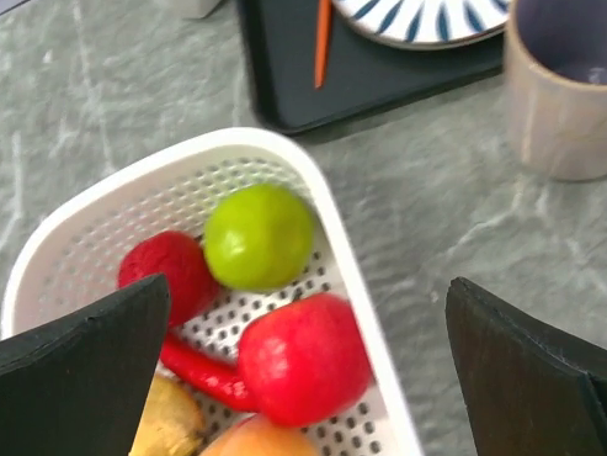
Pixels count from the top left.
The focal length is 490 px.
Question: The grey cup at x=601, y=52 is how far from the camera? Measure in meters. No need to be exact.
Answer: 0.28 m

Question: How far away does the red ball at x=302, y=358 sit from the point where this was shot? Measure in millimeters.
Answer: 257 mm

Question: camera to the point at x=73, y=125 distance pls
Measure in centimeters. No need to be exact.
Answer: 49 cm

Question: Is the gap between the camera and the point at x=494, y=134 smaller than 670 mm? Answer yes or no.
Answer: yes

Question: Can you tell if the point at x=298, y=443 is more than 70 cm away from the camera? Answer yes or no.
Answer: no

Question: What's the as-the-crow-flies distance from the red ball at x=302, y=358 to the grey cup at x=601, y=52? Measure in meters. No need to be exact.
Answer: 0.25 m

